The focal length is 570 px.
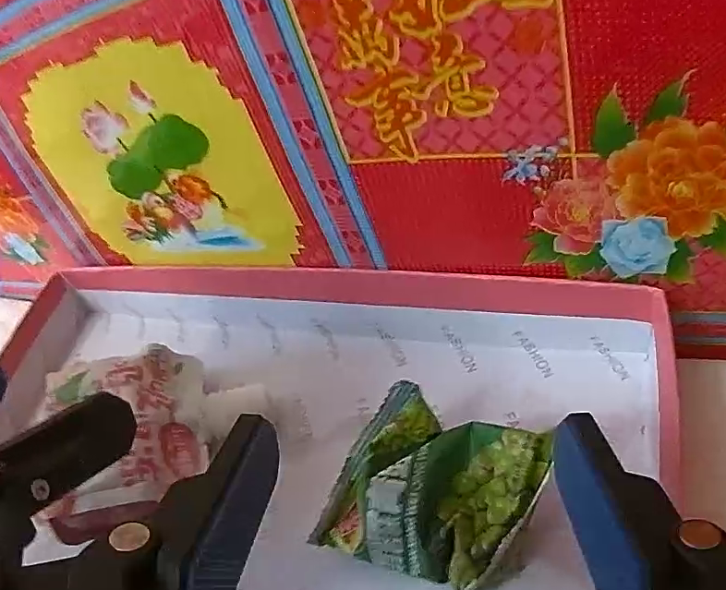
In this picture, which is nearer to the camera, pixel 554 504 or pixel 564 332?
pixel 554 504

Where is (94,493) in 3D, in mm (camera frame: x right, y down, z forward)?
(-93, 68, 171)

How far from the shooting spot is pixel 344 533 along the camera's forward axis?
0.16 metres

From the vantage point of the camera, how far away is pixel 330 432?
0.648 ft

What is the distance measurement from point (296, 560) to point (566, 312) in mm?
119

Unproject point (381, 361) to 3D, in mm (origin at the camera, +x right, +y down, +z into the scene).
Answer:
(7, 25, 210)

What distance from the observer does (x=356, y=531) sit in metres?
0.16

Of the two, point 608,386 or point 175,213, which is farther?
point 175,213

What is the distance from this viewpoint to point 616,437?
0.530ft

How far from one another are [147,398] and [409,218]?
0.375 ft

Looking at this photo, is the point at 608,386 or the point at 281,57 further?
the point at 608,386

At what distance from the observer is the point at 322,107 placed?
0.496 ft

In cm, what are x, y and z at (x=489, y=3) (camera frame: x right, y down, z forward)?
(2.7, -6.5, 11.3)

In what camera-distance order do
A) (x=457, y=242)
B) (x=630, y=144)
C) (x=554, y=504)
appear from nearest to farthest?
1. (x=630, y=144)
2. (x=554, y=504)
3. (x=457, y=242)

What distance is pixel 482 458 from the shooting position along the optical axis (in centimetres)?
14.4

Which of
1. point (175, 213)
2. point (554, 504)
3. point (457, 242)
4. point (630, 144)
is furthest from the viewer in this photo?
point (175, 213)

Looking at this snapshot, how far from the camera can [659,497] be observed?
79 millimetres

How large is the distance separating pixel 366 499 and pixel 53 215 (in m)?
0.20

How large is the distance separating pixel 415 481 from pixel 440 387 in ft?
0.18

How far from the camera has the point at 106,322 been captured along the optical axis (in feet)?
0.91

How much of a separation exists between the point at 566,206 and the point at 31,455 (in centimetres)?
15.5

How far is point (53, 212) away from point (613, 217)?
0.774ft

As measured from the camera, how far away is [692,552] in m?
0.07
